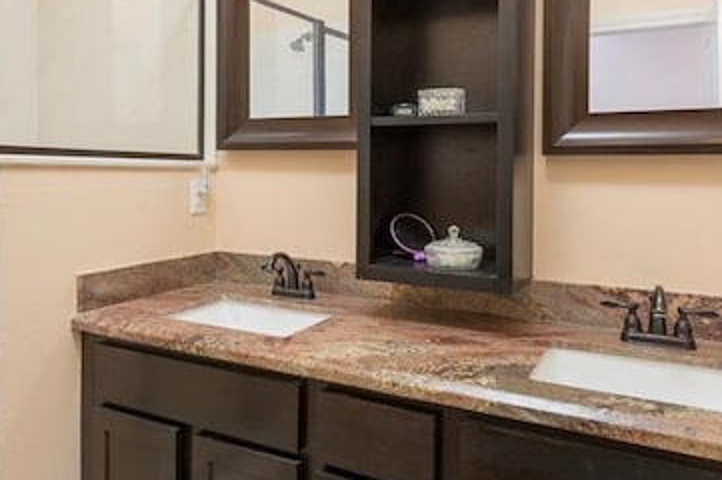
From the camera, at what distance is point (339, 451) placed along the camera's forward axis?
4.18ft

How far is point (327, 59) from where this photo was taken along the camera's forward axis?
6.05ft

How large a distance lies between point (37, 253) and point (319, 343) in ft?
2.62

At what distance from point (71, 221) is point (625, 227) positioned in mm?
1522

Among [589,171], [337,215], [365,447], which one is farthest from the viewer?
[337,215]

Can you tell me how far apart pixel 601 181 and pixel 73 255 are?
4.87 ft

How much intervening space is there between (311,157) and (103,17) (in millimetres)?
932

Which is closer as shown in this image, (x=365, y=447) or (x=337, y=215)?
(x=365, y=447)

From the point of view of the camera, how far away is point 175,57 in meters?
2.01

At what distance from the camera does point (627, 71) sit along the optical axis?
56.1 inches

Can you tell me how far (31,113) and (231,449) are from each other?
1.17m

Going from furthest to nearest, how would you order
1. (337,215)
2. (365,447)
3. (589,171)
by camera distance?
(337,215), (589,171), (365,447)

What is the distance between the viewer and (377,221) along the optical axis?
5.26 ft

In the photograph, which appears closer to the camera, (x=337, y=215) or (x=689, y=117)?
(x=689, y=117)

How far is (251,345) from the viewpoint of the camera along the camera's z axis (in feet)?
4.54

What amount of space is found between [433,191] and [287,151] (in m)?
0.56

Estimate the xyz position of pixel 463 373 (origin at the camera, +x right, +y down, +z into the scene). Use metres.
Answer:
(0.21, 0.27, 1.21)

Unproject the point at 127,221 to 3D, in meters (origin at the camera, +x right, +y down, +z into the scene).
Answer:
(-0.73, -0.07, 1.77)

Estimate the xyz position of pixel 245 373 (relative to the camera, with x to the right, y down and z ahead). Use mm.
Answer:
(-275, 306, 1377)

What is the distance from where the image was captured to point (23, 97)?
1718 mm

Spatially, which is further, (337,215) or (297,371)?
(337,215)

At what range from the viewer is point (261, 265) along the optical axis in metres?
2.07

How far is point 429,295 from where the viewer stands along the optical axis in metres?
1.76
